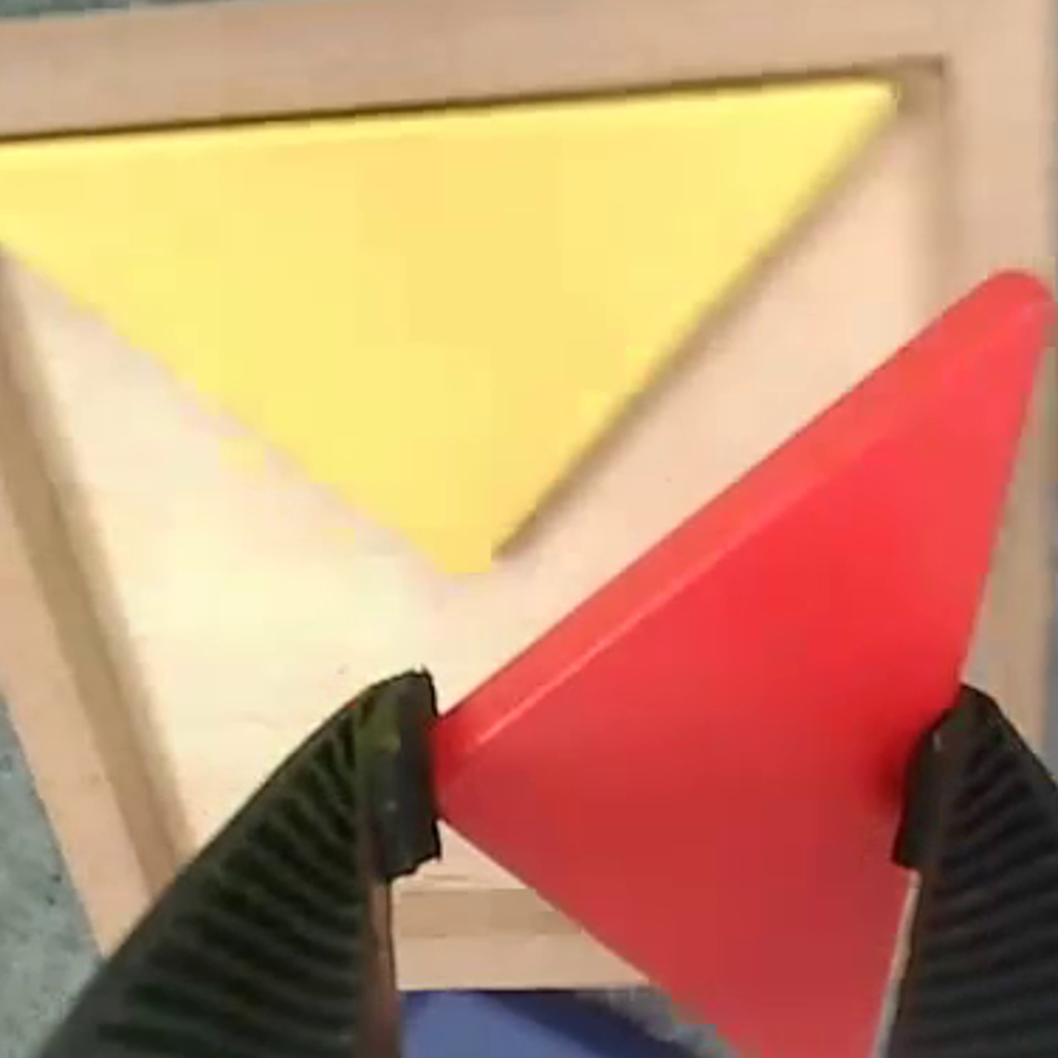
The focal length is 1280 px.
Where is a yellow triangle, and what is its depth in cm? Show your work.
Pixel: (421, 275)
Opposite edges: (394, 113), (427, 555)
Size in pixels = sqrt((427 - 394)^2 + (555 - 113)^2) = 443 px
Actual size: about 4.9 cm
Distance = focal length * actual size / size in pixels = 1280 * 4.9 / 443 = 14.2 cm
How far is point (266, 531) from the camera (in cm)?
15.3
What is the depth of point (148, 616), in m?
0.158
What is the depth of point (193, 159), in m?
0.127
